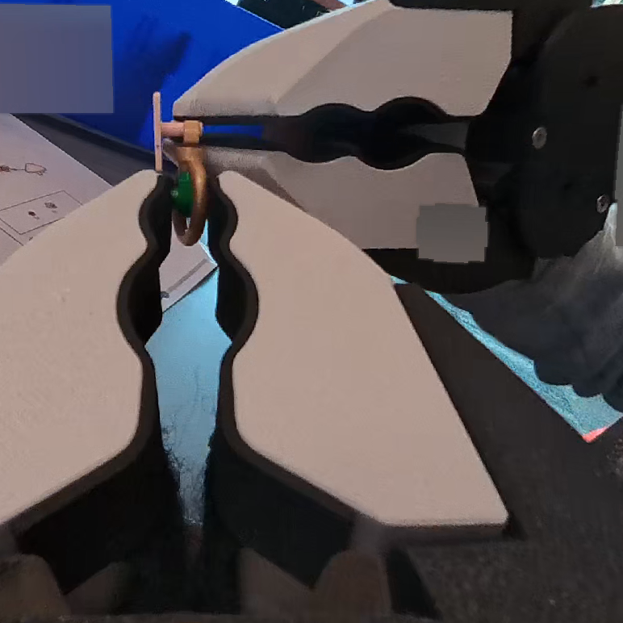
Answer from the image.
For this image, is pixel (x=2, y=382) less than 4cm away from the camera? no
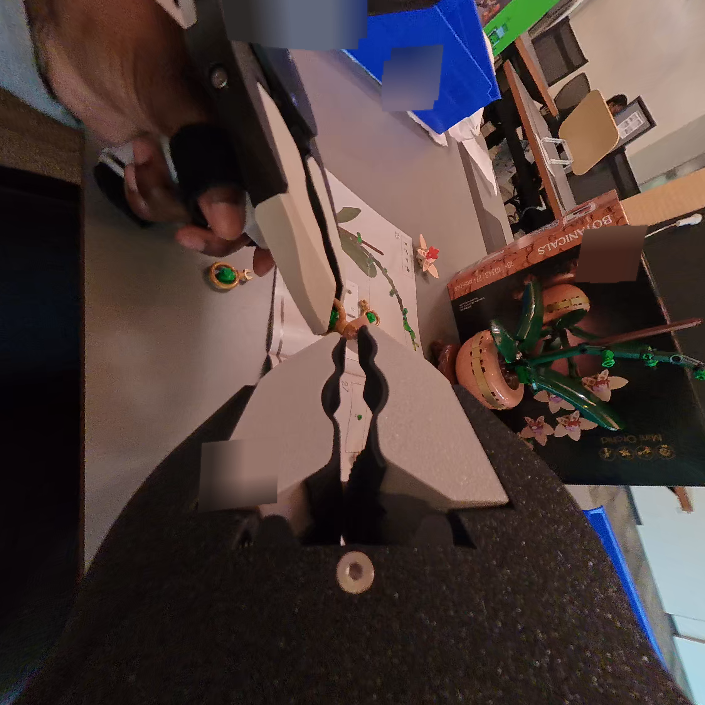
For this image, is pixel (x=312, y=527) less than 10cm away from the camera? no
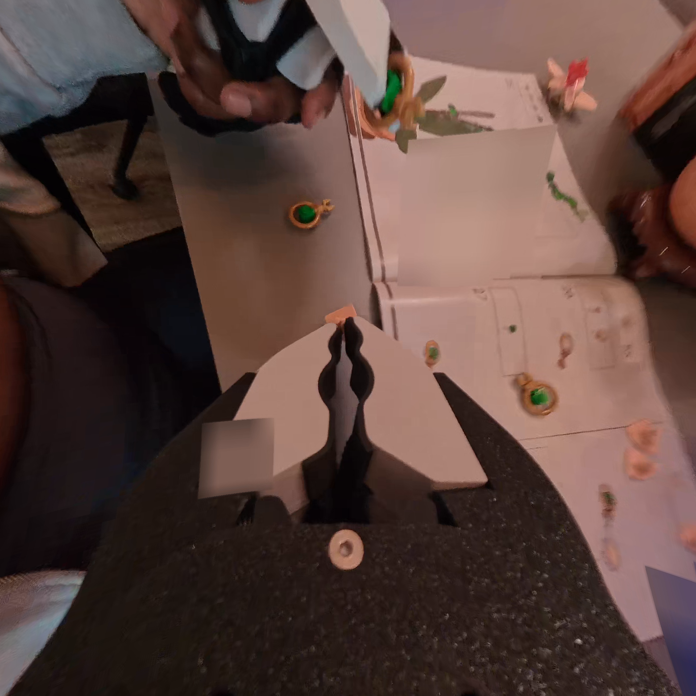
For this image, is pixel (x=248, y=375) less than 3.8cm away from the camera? no
